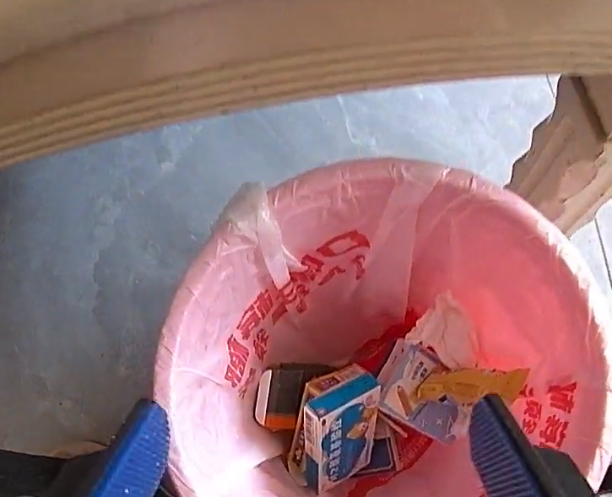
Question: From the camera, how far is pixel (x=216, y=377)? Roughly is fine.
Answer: 322 millimeters

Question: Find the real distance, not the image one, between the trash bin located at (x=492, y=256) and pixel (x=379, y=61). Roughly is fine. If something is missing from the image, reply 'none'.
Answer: 169 millimeters

